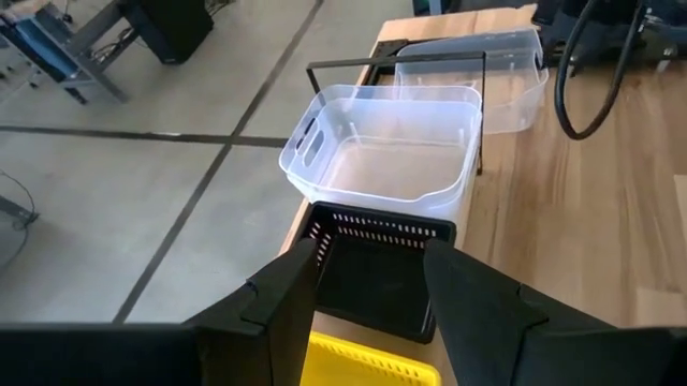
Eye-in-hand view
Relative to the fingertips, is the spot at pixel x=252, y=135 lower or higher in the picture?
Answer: The spot at pixel x=252, y=135 is higher in the picture.
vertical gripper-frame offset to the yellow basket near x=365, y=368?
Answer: Target offset 21.9 centimetres down.
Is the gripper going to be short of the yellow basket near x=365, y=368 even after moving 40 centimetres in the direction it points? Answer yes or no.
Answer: no
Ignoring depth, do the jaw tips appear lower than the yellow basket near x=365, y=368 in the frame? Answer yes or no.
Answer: No.
